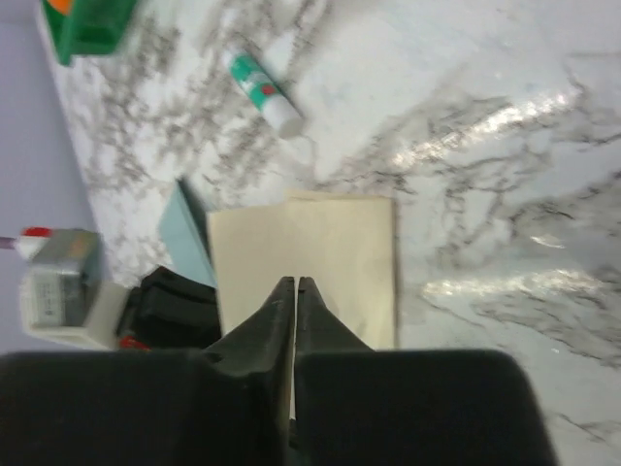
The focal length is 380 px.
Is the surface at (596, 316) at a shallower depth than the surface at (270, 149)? yes
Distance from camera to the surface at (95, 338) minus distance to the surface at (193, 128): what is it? -6.7 in
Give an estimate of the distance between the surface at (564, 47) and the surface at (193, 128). 12.4 in
